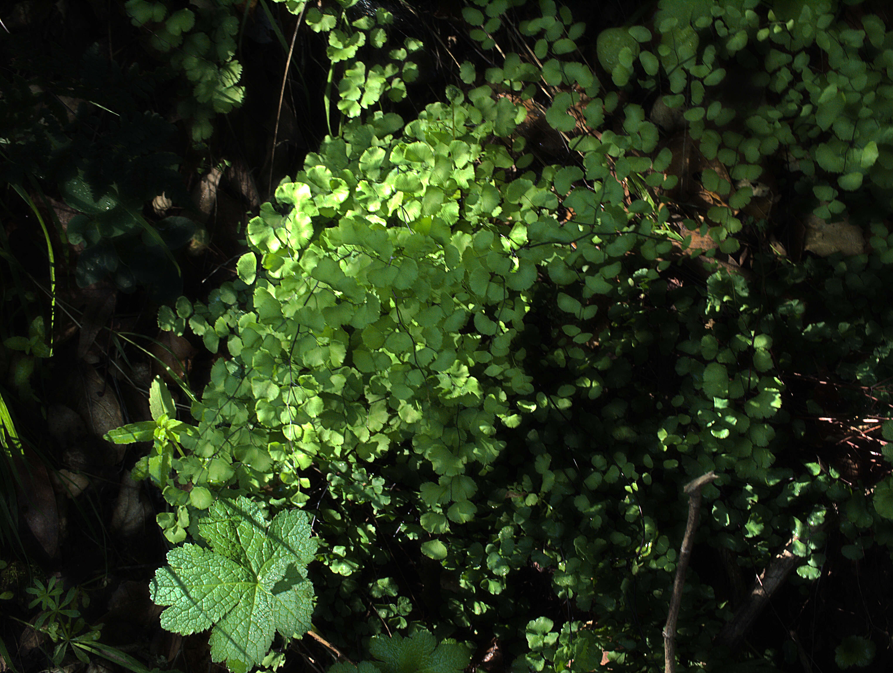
**Work out how far the fallen stick seen at (761,593) is from the camera's viewpoint. (Unit: inches)**
Roughly 13.8 in.

**How much jaw opening does the fallen stick seen at (761,593) require in inches?**
Roughly 0.4 in.

